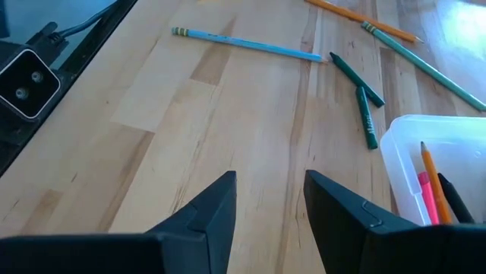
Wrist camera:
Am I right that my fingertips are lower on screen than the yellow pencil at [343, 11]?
Yes.

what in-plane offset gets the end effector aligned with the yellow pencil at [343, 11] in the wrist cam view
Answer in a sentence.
You'd go 12.3 cm right and 10.1 cm up.

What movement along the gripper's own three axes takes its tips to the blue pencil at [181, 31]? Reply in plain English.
To get to the blue pencil at [181, 31]: 8.8 cm left, 7.1 cm up and 21.1 cm forward.

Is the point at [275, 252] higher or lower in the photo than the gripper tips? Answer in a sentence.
In the photo, the point at [275, 252] appears lower than the gripper tips.

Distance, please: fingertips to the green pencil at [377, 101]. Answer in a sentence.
I estimate 21.4 cm.

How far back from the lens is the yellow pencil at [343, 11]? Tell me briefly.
34.4 cm.

